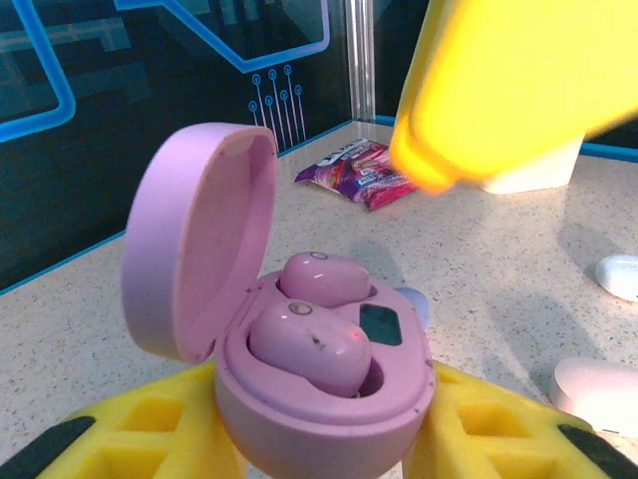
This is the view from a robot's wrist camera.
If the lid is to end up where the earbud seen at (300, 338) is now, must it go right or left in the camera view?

Right

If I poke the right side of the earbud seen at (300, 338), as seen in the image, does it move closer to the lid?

Yes

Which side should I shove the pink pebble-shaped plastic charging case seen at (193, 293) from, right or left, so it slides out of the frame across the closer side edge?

Right

